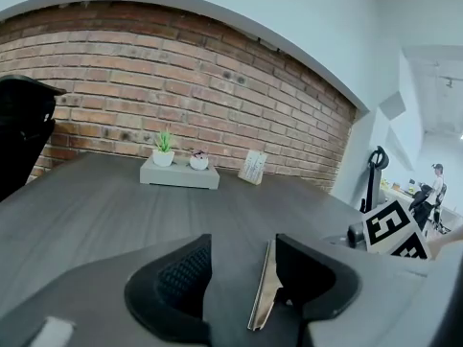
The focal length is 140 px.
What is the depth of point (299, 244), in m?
0.082
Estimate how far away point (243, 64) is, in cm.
60.0
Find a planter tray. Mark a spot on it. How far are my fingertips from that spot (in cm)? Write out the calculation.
Where the fingertips would meet: pixel (253, 234), depth ≈ 11.0 cm
Planter tray: pixel (177, 174), depth ≈ 41.3 cm
Forward = object depth − fingertip depth = 41.3 − 11.0 = 30.3 cm
Right of the fingertips ≈ -20.4 cm
Down from the fingertips ≈ -3.3 cm
Distance = √(forward² + right² + down²) = √(30.3² + (-20.4)² + (-3.3)²) = 36.7 cm
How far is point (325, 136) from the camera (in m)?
0.955
